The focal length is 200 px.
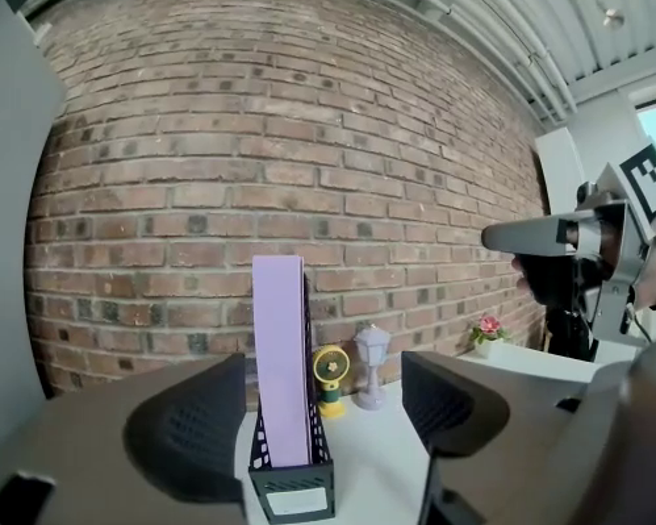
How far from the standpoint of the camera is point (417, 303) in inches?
20.29

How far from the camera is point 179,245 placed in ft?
1.117

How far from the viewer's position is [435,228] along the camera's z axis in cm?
54.3

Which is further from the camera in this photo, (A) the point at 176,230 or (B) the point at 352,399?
(B) the point at 352,399

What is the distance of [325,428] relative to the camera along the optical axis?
0.338 m

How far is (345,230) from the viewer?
0.448 meters

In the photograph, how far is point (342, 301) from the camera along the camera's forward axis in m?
0.445

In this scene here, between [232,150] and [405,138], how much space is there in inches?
19.15

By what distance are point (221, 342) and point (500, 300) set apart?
0.994m

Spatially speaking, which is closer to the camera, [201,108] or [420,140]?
[201,108]

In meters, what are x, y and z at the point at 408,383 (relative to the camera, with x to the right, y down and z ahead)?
(0.034, 0.053, 0.075)

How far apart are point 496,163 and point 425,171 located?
0.563m

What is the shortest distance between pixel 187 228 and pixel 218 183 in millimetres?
111

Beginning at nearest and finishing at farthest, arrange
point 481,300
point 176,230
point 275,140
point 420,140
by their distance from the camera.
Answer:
point 176,230 → point 275,140 → point 420,140 → point 481,300

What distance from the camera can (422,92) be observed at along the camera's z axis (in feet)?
1.827

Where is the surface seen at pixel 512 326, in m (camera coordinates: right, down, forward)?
(0.885, 0.321, 0.723)

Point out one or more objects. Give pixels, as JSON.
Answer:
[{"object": "lilac folder", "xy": [280, 361]}, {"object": "black mesh file holder", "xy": [293, 487]}]

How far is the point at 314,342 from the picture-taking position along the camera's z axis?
16.64 inches
